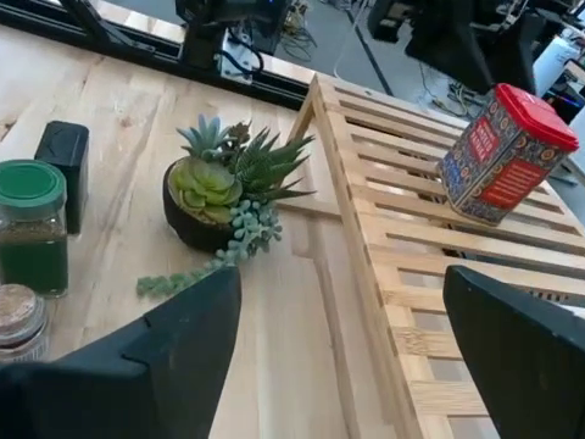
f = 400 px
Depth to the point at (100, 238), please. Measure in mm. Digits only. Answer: 365
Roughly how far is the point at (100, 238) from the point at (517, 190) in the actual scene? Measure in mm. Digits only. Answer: 346
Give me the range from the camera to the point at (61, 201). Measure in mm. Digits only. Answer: 259
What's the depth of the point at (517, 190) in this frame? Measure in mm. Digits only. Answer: 263
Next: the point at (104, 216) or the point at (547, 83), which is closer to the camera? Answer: point at (104, 216)
